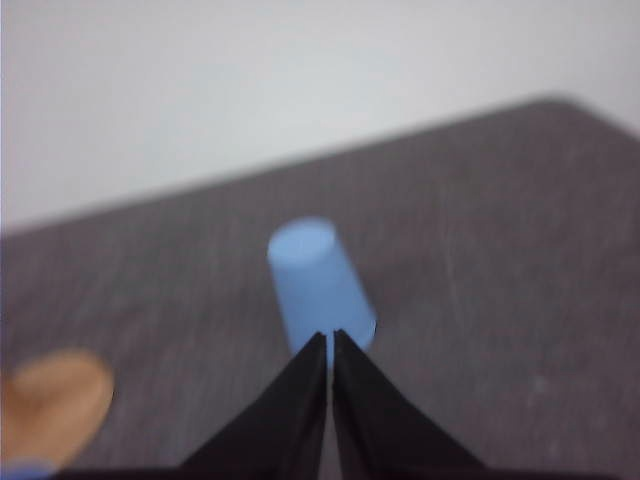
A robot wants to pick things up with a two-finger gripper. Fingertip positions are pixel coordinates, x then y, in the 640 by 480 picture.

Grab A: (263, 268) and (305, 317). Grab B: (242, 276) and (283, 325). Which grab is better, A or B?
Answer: A

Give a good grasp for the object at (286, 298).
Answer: [[264, 293], [360, 261]]

